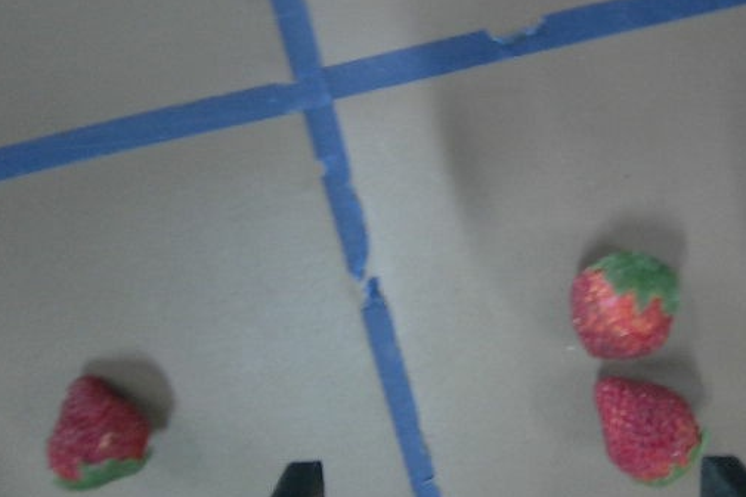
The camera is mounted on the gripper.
the lone strawberry at (98, 435) offset from gripper (L/R) (centimetres) = 12.8 to the left
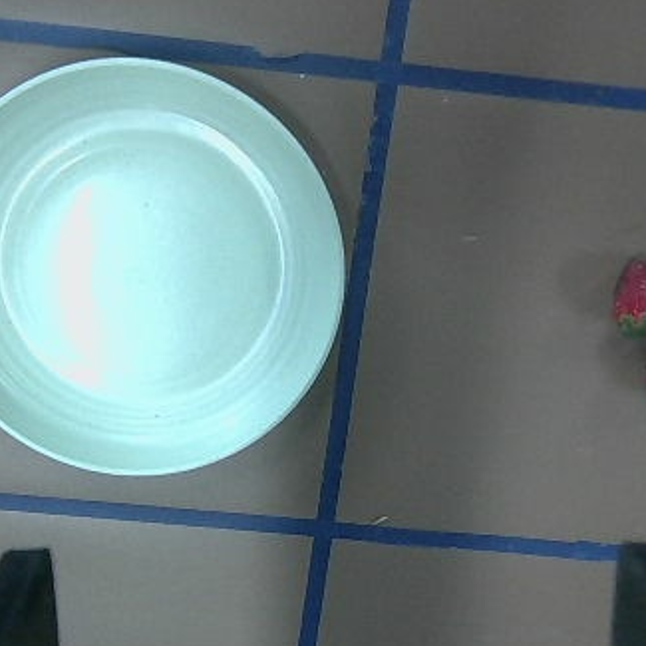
the pale mint plate at (132, 259) offset from gripper (L/R) (centimetres) = 8.2 to the left
